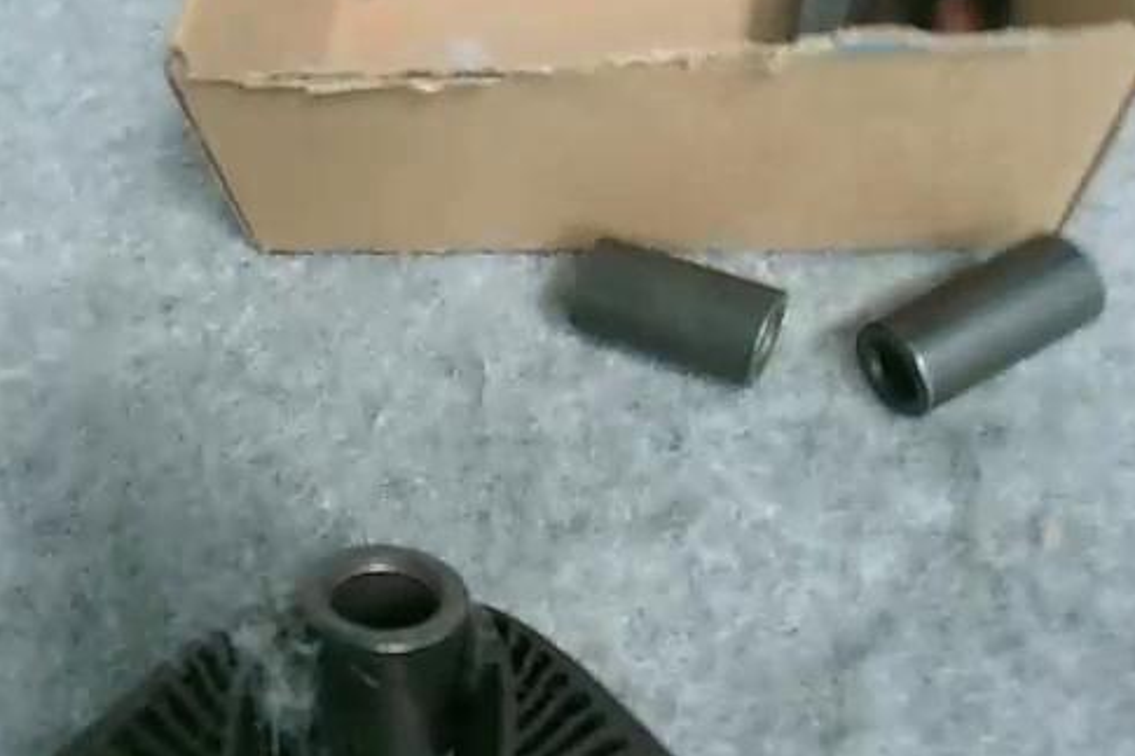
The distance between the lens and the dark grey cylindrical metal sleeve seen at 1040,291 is 6.7in.
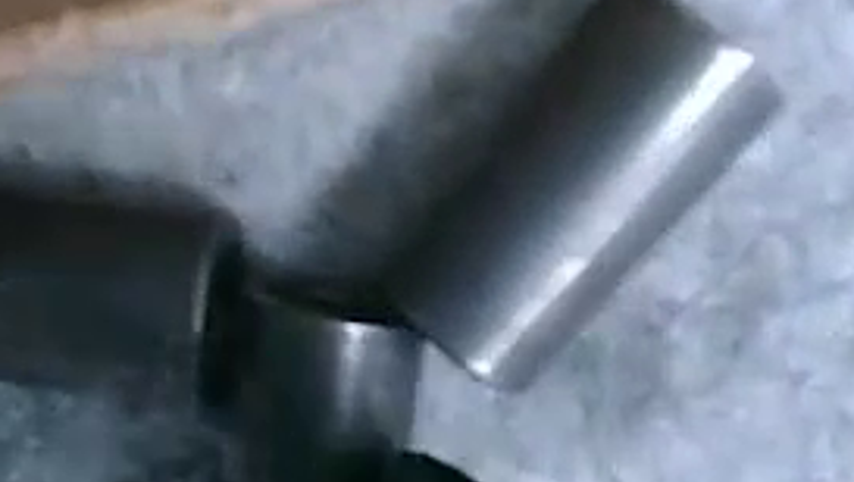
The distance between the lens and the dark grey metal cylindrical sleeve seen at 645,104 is 4.4in.
